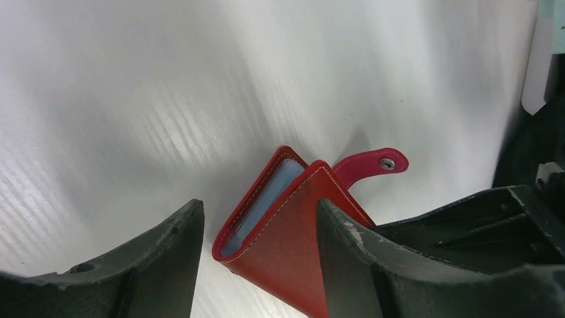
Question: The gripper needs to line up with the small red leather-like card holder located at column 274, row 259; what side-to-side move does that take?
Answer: Right by 0.8 cm

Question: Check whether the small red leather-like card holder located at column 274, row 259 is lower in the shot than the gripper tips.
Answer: Yes

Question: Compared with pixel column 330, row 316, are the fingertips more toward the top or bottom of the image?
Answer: Top

